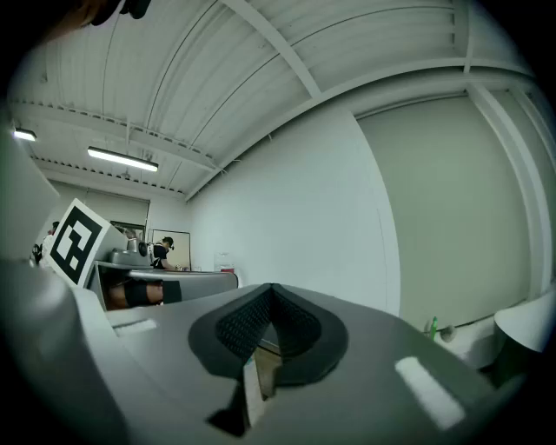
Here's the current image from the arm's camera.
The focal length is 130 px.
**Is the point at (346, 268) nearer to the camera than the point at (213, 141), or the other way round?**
point at (346, 268)

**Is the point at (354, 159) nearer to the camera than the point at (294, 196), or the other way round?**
point at (354, 159)

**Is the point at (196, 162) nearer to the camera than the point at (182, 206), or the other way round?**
point at (196, 162)

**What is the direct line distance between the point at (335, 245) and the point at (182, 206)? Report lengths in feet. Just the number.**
13.0

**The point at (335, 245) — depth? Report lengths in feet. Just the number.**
3.1

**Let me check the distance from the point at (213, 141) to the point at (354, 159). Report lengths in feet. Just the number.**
6.3

